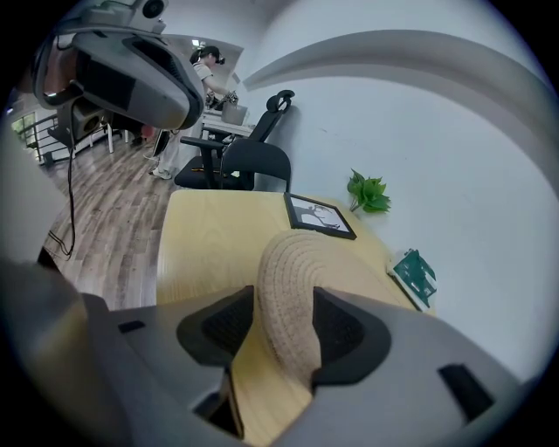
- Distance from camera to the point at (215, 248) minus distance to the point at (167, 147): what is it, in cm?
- approx. -100.3 centimeters
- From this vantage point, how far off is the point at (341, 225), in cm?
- approx. 37.7 centimeters
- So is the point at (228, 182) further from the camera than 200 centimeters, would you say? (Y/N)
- N
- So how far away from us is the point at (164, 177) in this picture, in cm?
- approx. 133.0 centimeters
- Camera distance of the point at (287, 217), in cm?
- approx. 32.9 centimeters
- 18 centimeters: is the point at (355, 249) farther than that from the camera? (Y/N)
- Y
